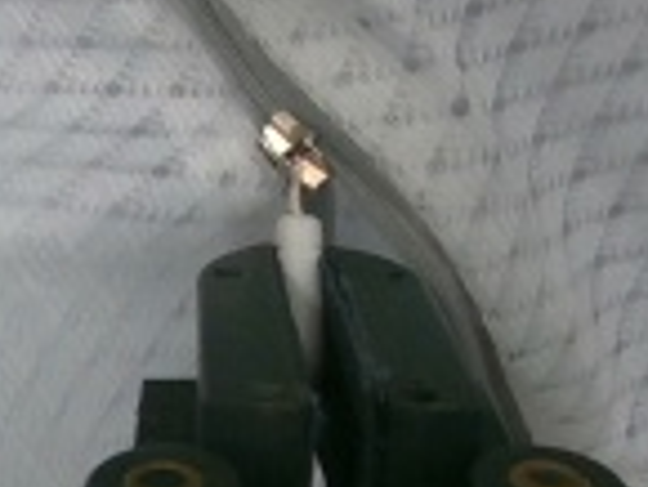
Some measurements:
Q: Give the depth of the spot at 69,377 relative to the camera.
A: About 13.9 centimeters
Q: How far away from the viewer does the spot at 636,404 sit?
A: About 14.7 centimeters
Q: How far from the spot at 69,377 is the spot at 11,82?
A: About 4.4 centimeters
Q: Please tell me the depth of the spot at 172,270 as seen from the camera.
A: About 14.0 centimeters
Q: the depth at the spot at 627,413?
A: About 14.7 centimeters
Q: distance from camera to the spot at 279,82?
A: About 13.9 centimeters
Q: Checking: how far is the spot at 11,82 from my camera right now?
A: About 13.9 centimeters
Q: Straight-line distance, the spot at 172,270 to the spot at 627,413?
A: About 7.0 centimeters
